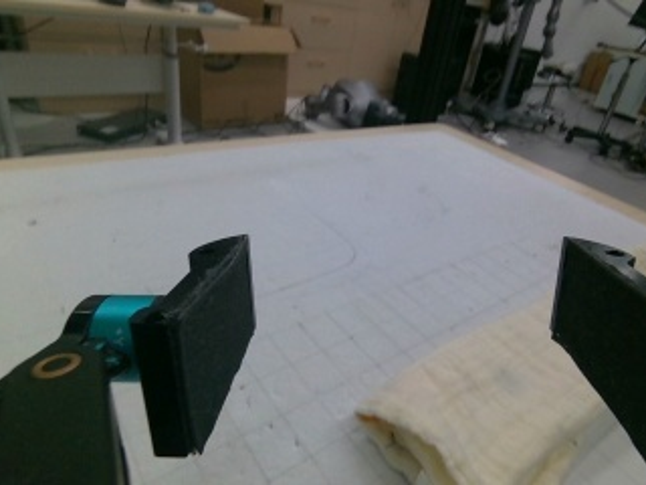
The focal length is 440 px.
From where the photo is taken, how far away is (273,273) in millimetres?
295

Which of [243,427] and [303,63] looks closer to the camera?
[243,427]

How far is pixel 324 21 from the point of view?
283.7 centimetres

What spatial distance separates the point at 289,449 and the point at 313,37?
118.56 inches

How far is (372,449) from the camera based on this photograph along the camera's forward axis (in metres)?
0.19

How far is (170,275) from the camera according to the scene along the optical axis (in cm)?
28.3

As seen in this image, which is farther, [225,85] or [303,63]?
[303,63]

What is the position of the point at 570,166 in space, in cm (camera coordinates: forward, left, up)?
(282.3, -167.6, 51.4)

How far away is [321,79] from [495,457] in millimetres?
3098

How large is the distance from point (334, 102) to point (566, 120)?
86.83 inches

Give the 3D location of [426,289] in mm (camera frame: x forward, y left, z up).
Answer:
(299, -72, -33)

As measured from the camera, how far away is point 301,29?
2779mm

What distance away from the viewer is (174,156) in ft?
1.45

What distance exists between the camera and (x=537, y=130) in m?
3.51

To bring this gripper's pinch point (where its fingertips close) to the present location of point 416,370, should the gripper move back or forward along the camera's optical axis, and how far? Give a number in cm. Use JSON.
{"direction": "forward", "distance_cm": 9.7}

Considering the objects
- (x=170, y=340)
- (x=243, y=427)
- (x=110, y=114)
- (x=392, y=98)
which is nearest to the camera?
(x=170, y=340)

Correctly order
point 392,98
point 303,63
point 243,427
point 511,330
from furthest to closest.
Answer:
point 392,98, point 303,63, point 511,330, point 243,427

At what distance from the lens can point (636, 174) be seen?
2.87 meters

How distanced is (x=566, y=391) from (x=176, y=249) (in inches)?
9.89

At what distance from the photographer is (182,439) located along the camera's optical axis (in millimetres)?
71

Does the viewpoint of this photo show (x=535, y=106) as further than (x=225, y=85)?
Yes

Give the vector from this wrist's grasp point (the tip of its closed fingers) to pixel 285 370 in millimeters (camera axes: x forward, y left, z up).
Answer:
(115, 38, -58)

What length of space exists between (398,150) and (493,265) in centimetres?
24.8

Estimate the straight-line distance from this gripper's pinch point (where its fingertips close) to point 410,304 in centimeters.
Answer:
17.9

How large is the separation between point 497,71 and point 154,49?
279.4cm

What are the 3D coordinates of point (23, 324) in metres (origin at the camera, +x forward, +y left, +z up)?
(0.237, 0.152, -0.042)

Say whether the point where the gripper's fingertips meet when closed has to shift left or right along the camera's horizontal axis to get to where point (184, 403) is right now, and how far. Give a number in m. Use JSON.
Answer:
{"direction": "left", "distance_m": 0.041}
